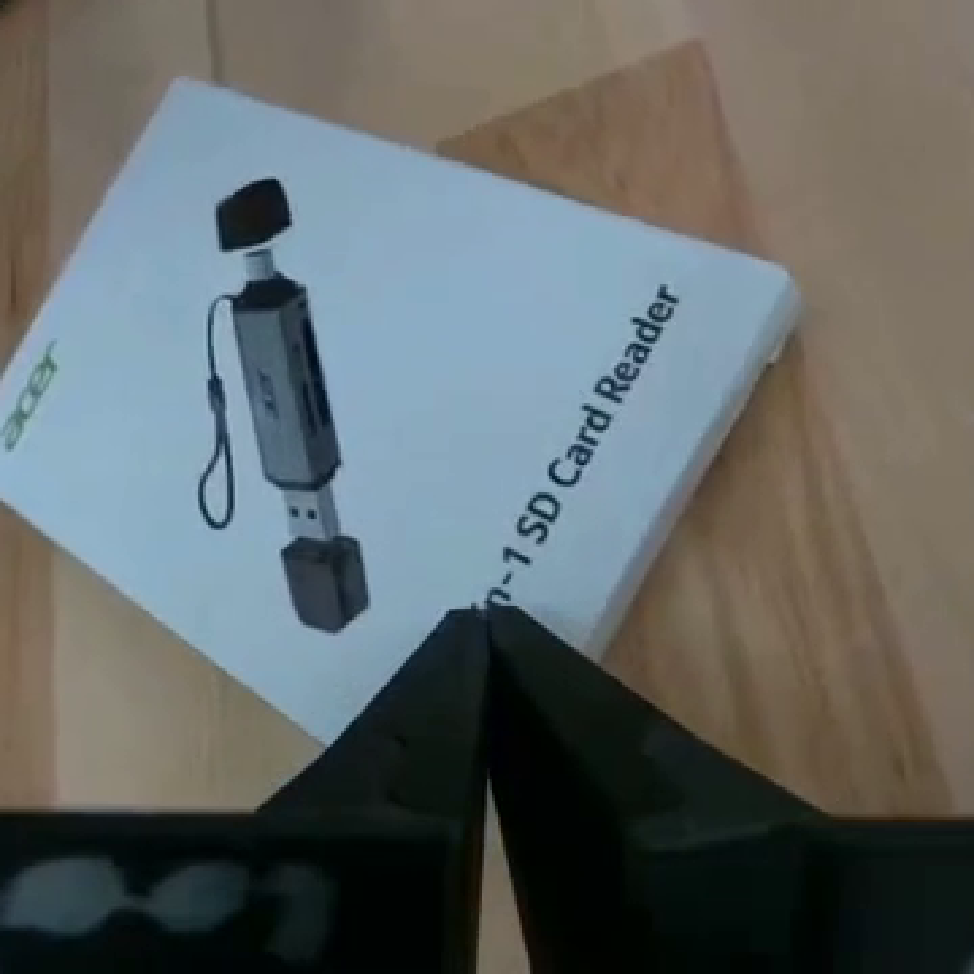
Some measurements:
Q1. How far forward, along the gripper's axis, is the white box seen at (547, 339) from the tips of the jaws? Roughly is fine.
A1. Roughly 24 mm.

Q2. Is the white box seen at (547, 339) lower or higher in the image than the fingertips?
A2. The white box seen at (547, 339) is higher in the image.

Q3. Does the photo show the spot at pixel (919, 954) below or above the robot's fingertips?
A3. In the photo, the spot at pixel (919, 954) is below the robot's fingertips.

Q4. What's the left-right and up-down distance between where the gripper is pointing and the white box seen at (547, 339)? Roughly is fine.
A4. Shift 8 mm to the right and 34 mm up.

